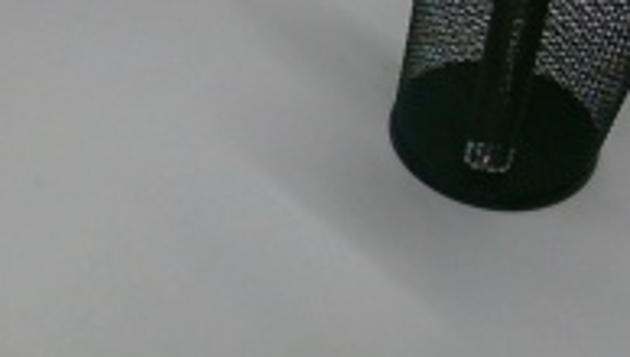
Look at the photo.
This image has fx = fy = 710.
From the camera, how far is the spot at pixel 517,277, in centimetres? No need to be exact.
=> Around 25 cm
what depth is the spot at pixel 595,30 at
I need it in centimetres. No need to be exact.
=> Around 21 cm
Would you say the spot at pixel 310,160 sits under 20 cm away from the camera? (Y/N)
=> N
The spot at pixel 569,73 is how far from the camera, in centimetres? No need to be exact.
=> Around 23 cm
